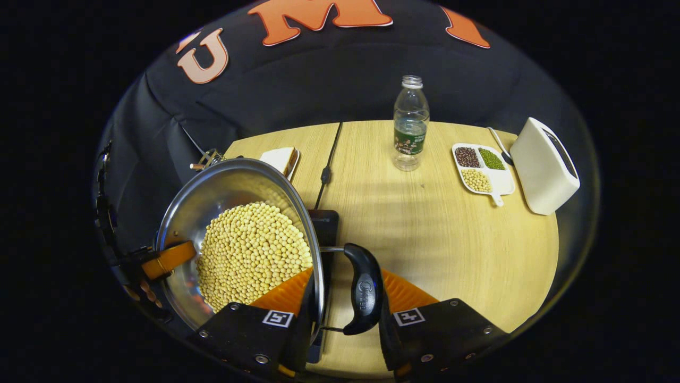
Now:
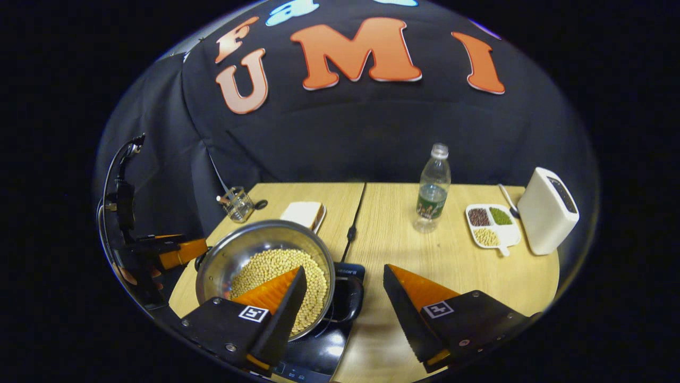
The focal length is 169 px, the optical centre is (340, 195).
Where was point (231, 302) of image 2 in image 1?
on the gripper
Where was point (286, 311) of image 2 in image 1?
on the gripper
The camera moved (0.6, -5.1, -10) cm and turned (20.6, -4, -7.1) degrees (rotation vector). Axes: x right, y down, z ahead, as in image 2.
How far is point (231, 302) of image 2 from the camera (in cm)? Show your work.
Same point in image 1: it moves with the camera, so can't triangulate
Estimated depth ~ 6.2 cm
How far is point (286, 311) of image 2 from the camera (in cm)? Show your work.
Same point in image 1: it moves with the camera, so can't triangulate
Estimated depth ~ 7.4 cm
